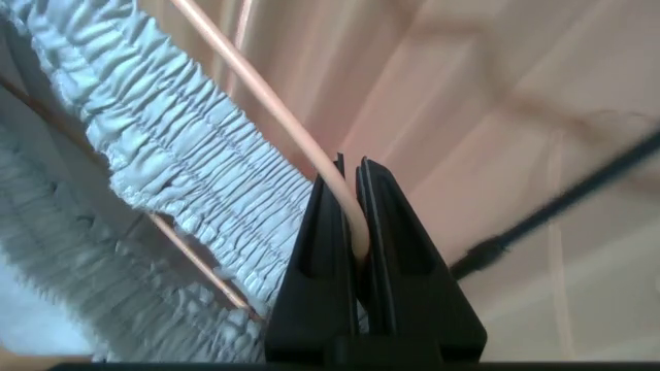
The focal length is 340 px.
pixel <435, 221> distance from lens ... 798 millimeters
